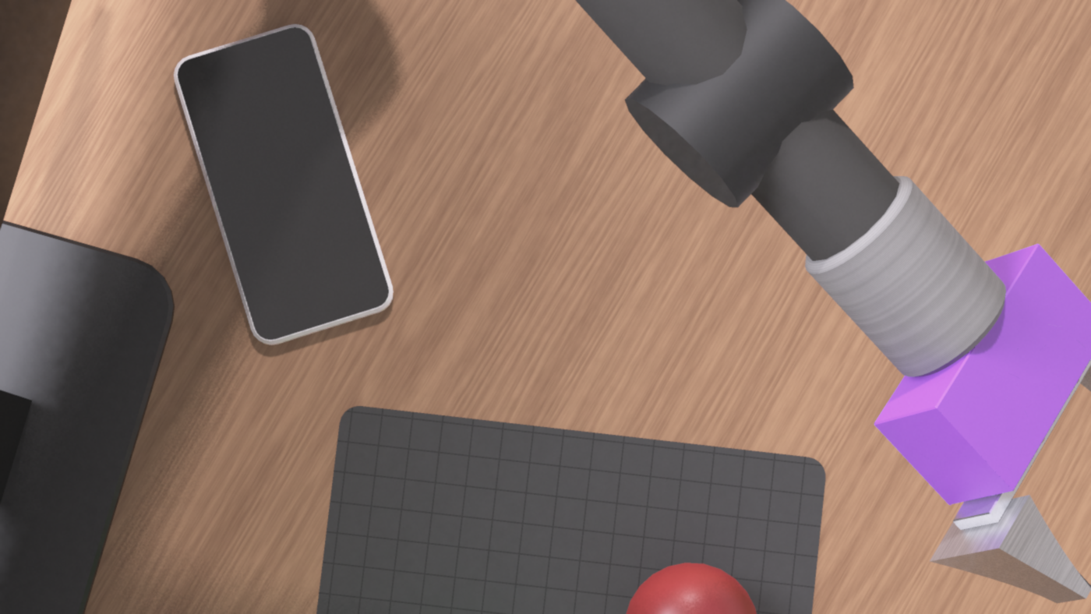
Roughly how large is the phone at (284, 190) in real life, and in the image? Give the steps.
Real size ≈ 15.2 cm
Endpoints: (239, 41), (327, 327)
Size in pixels = √((327 − 239)² + (327 − 41)²) = 299 px
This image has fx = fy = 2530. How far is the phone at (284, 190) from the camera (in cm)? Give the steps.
Depth = focal length × real size ÷ size in pixels = 2530 × 15.2 ÷ 299 = 128.6 cm
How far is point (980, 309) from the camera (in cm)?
100.2
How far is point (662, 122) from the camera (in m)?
0.97
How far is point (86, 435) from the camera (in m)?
1.26
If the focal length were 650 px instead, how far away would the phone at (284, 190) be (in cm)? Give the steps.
Depth = focal length × real size ÷ size in pixels = 650 × 15.2 ÷ 299 = 33.0 cm
